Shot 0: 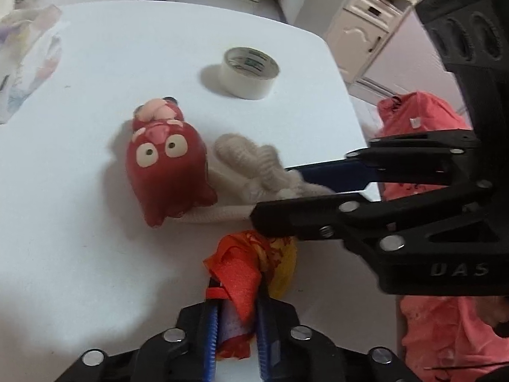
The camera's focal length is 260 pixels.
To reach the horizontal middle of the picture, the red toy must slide right.
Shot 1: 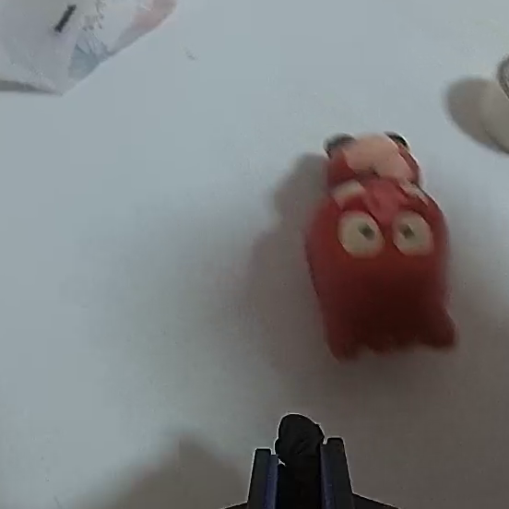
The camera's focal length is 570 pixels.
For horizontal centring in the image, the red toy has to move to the left.
